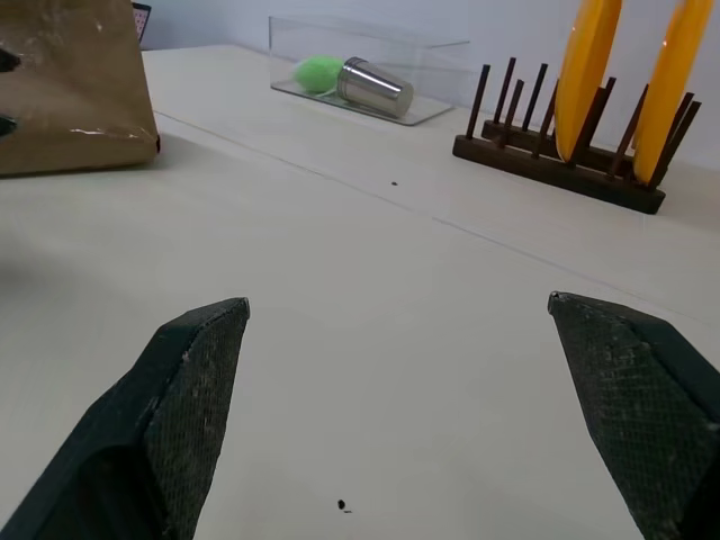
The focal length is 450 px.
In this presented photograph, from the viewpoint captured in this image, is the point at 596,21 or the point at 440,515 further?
the point at 596,21

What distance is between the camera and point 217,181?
0.346 metres

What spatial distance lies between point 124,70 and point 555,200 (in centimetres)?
37.7

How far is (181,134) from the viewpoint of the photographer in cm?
42.8

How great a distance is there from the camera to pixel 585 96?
38.6cm

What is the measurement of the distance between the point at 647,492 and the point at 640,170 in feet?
1.352

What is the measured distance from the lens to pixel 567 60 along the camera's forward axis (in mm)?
378

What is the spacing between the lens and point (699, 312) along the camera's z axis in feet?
0.883

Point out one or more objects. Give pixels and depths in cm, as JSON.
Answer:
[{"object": "bag", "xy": [68, 89], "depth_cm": 32.8}]

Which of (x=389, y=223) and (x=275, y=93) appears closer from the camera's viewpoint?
(x=389, y=223)

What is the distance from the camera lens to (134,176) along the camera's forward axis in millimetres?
343

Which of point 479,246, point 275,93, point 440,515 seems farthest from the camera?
point 275,93

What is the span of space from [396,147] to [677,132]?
262mm

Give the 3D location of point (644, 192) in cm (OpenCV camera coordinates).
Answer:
(26.7, -7.1, 40.2)

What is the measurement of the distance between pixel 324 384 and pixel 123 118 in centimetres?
28.6

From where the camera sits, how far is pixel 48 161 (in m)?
0.327

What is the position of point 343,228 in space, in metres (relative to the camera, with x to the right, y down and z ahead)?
(-0.007, -0.028, 0.301)

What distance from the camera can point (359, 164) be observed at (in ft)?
1.321
